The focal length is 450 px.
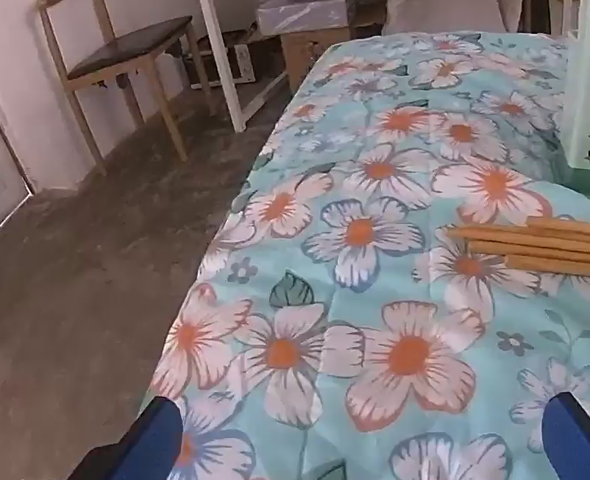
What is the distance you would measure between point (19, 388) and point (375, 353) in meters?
1.04

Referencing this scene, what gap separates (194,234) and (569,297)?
106.1 centimetres

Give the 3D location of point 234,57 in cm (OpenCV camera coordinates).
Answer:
(-29.0, -81.5, 190.2)

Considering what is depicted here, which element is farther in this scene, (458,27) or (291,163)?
(458,27)

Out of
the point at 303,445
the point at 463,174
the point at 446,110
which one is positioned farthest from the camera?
the point at 446,110

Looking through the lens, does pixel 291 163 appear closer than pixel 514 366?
No

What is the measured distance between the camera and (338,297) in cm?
23.8

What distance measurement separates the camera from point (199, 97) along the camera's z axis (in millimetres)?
1963

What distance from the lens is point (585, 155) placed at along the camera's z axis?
252 millimetres

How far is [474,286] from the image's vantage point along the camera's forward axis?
0.731 feet

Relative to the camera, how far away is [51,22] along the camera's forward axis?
4.356 ft

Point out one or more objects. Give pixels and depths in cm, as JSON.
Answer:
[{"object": "light blue floral cloth", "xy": [405, 353], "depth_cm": 20.4}]

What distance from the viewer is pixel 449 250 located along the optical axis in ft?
0.80

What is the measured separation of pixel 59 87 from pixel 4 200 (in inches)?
19.30

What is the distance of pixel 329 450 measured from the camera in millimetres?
177

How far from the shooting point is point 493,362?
18.7 centimetres

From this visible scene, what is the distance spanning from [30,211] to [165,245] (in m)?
0.79

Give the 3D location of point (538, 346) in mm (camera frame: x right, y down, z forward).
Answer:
(115, 50, 187)
